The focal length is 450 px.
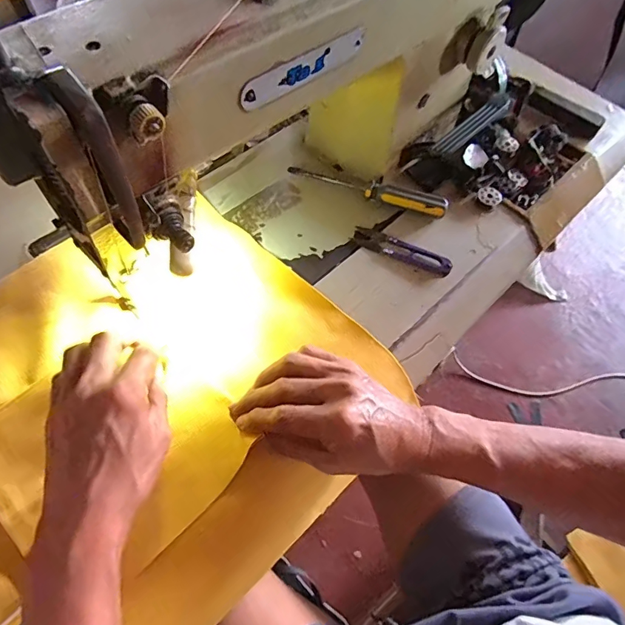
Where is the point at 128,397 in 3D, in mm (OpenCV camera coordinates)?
(-113, 52, 276)

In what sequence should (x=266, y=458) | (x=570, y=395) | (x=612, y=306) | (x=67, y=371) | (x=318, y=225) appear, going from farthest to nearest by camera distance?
1. (x=612, y=306)
2. (x=570, y=395)
3. (x=318, y=225)
4. (x=266, y=458)
5. (x=67, y=371)

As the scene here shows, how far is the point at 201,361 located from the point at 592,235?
5.181 feet

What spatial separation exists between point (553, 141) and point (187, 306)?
0.448 metres

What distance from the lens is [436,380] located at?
46.55 inches

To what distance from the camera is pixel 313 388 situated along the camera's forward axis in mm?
320

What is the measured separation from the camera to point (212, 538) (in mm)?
330

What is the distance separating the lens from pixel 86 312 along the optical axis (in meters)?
0.392

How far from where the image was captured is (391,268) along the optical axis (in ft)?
1.450

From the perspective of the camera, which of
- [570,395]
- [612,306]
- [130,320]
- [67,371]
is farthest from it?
[612,306]

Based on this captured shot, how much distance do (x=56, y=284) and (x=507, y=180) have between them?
1.544ft

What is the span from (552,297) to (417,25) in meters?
1.154

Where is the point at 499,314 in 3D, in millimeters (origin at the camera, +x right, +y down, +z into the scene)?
(545, 4, 1315)

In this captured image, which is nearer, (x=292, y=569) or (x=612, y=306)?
(x=292, y=569)

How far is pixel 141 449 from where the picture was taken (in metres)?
0.274

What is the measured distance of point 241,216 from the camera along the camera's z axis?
0.458 meters

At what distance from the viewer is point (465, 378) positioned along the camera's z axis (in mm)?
1211

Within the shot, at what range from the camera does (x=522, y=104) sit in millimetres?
546

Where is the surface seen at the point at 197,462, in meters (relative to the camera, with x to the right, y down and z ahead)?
(-0.085, 0.111, 0.333)

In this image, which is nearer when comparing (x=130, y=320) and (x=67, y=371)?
(x=67, y=371)

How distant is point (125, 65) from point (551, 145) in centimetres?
47.7

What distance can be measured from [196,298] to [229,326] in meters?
0.039

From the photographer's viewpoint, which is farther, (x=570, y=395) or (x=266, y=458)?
(x=570, y=395)
